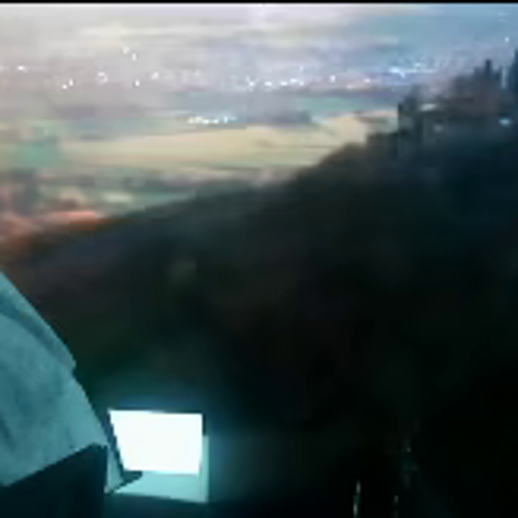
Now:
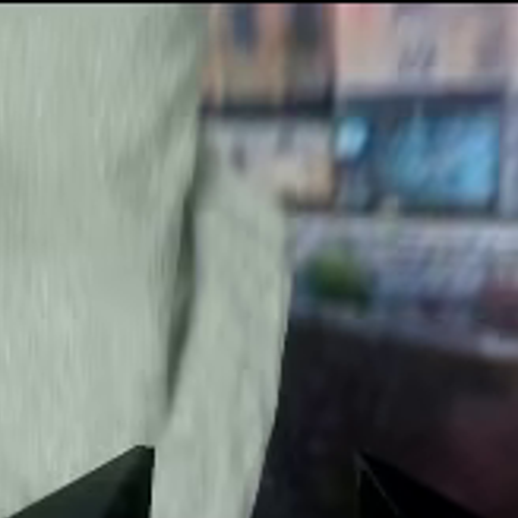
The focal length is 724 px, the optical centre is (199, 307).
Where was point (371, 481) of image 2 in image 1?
on the gripper
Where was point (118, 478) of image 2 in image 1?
on the gripper
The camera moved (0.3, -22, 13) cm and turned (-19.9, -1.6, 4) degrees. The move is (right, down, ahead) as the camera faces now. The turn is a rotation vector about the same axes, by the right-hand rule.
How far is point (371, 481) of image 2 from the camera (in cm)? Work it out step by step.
Match in image 1: it moves with the camera, so can't triangulate
Depth by eye ≈ 14.6 cm
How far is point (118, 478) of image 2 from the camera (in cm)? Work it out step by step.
Match in image 1: it moves with the camera, so can't triangulate
Depth by eye ≈ 14.1 cm
